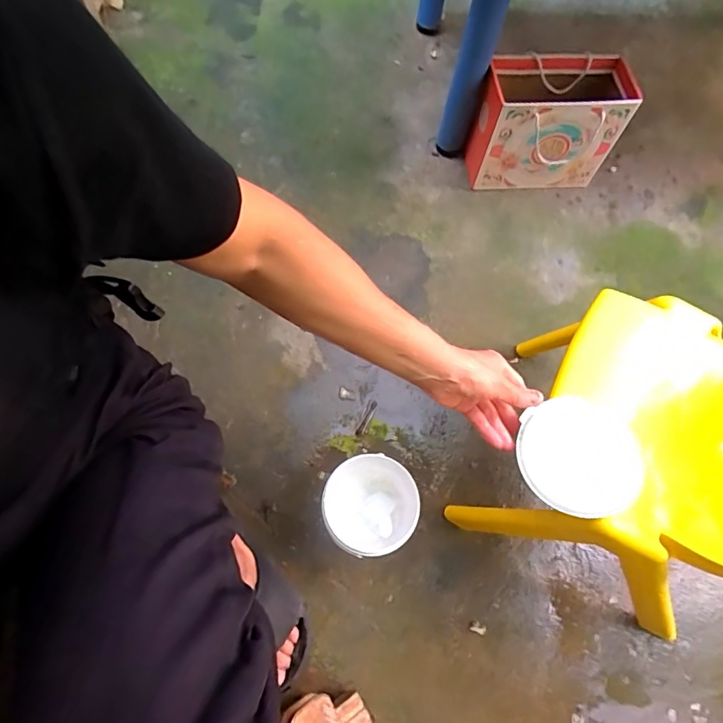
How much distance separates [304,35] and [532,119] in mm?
602

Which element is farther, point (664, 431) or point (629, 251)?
point (629, 251)

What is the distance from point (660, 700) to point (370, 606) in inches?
16.23

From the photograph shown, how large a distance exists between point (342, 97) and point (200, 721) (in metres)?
1.168

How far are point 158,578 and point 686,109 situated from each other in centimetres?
137.2

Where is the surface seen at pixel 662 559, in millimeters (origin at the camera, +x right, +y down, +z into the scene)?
(300, 197, 467)

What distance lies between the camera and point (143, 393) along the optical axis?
1.460ft

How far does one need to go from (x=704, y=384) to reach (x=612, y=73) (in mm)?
636

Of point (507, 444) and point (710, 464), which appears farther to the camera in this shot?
point (710, 464)

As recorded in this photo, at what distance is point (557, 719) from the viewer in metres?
0.632

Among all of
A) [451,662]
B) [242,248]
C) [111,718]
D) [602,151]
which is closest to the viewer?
[111,718]

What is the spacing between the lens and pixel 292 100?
41.09 inches

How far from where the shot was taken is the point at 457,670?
0.653 m

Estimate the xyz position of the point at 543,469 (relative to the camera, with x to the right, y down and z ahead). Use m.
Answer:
(0.192, 0.114, 0.494)

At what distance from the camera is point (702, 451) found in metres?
0.572

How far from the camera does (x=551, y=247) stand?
0.932 m

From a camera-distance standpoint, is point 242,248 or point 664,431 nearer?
point 242,248

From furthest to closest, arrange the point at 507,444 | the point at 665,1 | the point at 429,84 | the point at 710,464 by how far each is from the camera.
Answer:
the point at 665,1, the point at 429,84, the point at 710,464, the point at 507,444

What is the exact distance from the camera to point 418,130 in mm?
1021

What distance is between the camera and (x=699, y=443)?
1.887ft

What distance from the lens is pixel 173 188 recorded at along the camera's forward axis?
10.27 inches

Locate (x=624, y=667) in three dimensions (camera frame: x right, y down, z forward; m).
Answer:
(0.365, 0.425, 0.650)

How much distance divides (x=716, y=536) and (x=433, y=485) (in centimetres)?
35.8
